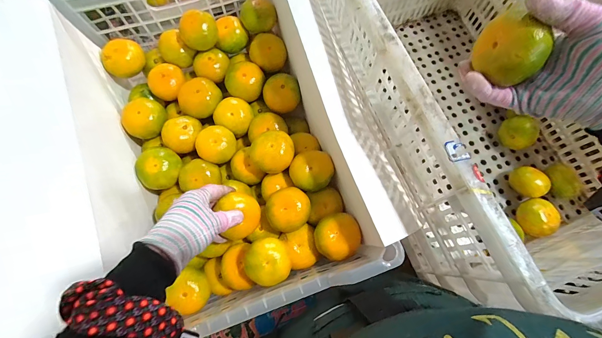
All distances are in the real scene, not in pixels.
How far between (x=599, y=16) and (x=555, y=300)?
0.232 meters

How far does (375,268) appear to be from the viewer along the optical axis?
13.37 inches

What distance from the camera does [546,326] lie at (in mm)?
158

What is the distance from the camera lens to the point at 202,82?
513mm

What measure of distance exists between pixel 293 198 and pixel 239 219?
8.6 cm

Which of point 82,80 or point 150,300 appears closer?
point 150,300

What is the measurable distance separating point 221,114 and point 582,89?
460 millimetres

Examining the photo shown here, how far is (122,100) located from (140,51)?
9.4 centimetres

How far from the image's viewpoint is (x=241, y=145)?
20.88 inches

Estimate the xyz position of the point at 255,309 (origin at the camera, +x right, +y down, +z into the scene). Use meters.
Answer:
(-0.055, 0.170, 0.345)

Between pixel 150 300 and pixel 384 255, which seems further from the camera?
pixel 384 255

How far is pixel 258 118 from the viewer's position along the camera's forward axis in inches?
19.64

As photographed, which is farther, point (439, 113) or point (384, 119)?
point (384, 119)

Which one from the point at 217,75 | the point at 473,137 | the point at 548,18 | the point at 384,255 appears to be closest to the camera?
the point at 548,18

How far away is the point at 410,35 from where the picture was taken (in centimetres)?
70.1

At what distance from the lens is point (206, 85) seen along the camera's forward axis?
20.10 inches

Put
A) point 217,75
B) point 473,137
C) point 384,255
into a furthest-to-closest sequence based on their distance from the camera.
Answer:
point 473,137 > point 217,75 > point 384,255

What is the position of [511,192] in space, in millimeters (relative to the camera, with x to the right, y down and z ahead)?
(436, 48, 575)

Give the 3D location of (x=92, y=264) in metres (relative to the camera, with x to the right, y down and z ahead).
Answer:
(-0.234, 0.108, 0.329)

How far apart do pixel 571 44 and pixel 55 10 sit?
620 millimetres

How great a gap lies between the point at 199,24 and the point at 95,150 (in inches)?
10.35

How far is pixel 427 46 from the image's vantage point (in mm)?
696

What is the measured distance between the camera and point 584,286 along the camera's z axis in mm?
286
